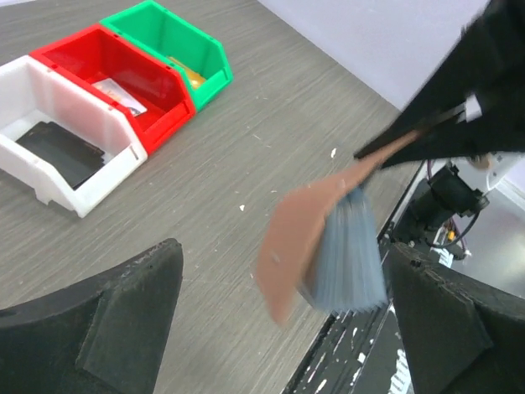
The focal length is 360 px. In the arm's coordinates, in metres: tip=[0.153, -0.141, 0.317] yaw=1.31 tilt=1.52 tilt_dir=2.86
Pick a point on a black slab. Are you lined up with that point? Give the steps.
Black slab: pixel (55, 151)
Going straight down, the gripper lands at: (183, 385)
Gap right in the image ≈ -0.209 m
Gap up in the image ≈ 0.261 m
Image right, in the arm's axes = (cos(yaw), sin(yaw)) = (cos(1.31), sin(1.31)) = (0.258, 0.966)
Image up, in the arm's axes = (-sin(yaw), cos(yaw)) = (-0.966, 0.258)
Move = gap right × image right + gap up × image up = -0.209 × (0.258, 0.966) + 0.261 × (-0.966, 0.258) = (-0.306, -0.135) m
Goal = tip + move = (0.153, -0.141) + (-0.306, -0.135) = (-0.153, -0.276) m
Length of the move = √((-0.306)² + (-0.135)²) = 0.334 m
Lined up (within 0.02 m)? 0.334 ≥ 0.02, so no
